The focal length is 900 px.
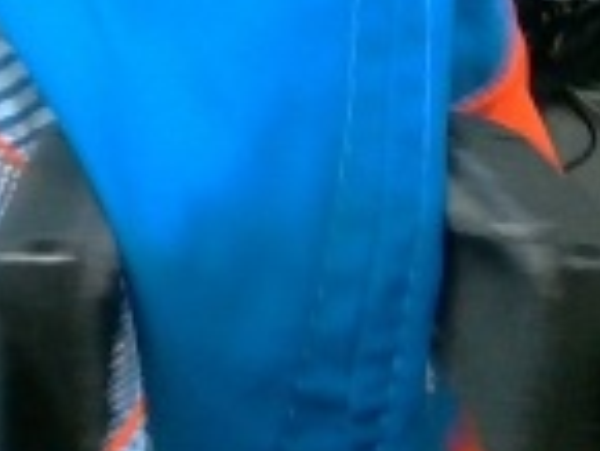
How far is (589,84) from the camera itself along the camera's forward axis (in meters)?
2.20

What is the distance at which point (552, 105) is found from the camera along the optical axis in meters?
2.12

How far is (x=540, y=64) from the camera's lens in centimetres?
204.1

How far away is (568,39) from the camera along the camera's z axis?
2045 millimetres
